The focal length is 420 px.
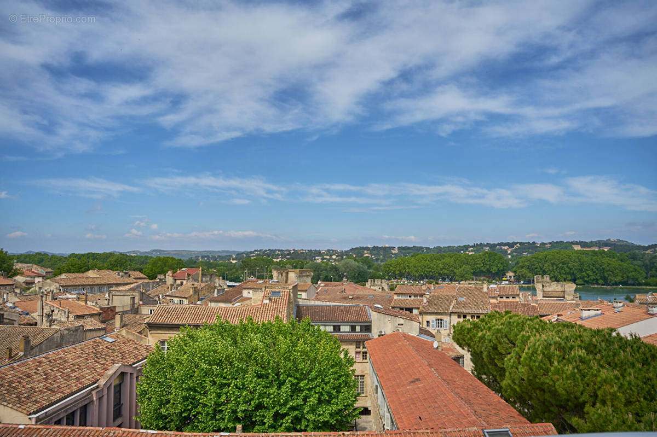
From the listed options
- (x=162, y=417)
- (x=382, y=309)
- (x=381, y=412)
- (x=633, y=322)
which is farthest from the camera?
(x=382, y=309)

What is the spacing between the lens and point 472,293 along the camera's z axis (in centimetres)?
5191

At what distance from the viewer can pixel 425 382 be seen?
1712cm

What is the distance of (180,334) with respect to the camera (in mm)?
21469

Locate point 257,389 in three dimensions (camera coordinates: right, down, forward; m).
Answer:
(-2.49, 5.95, 14.79)

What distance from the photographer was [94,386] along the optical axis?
16500 millimetres

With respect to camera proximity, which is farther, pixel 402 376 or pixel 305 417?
pixel 402 376

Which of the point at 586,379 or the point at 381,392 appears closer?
the point at 586,379

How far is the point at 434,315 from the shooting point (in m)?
47.7

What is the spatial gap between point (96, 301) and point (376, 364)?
42.3 meters

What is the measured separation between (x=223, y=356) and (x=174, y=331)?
1242 centimetres

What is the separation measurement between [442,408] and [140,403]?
37.4 feet

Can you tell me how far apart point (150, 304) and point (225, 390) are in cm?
4162

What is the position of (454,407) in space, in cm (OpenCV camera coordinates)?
(416, 625, 1400)

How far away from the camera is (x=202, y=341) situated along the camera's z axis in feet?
55.1

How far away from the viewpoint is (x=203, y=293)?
64812mm

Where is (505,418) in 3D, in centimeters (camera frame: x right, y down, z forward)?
(578, 654, 1389)

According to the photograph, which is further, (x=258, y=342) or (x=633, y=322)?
(x=633, y=322)

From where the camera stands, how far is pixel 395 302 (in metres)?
51.4

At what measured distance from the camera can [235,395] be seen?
14648mm

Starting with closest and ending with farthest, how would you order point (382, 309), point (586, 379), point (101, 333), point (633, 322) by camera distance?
point (586, 379) → point (633, 322) → point (101, 333) → point (382, 309)

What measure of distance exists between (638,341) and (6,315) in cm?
3823

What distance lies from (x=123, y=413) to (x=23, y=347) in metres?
5.71
